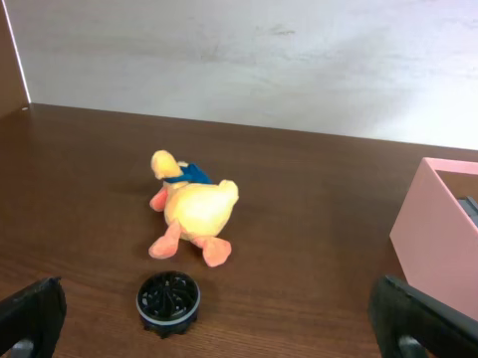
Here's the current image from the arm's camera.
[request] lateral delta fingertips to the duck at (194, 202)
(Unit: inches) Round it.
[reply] left 1 in
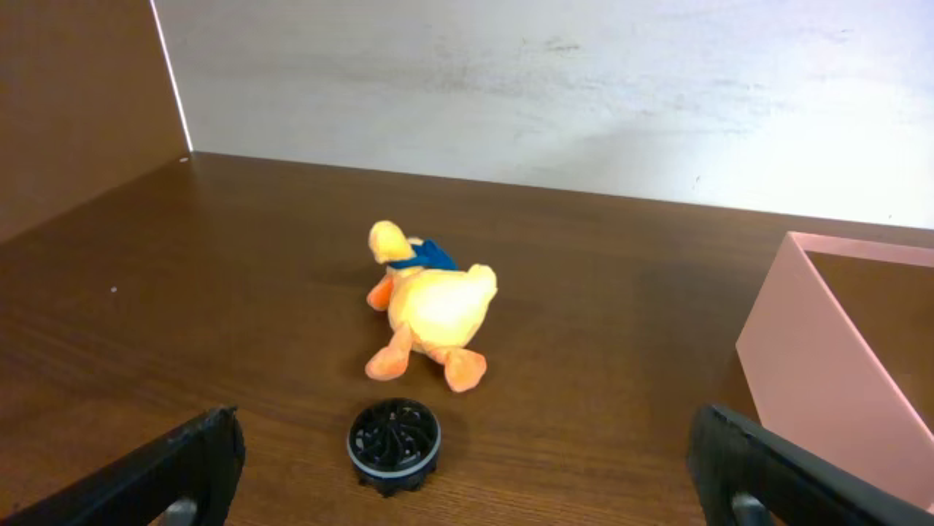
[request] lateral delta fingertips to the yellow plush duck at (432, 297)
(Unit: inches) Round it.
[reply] left 1 in
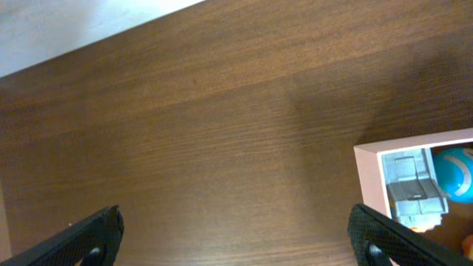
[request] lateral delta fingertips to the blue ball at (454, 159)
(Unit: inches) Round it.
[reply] right 9 in
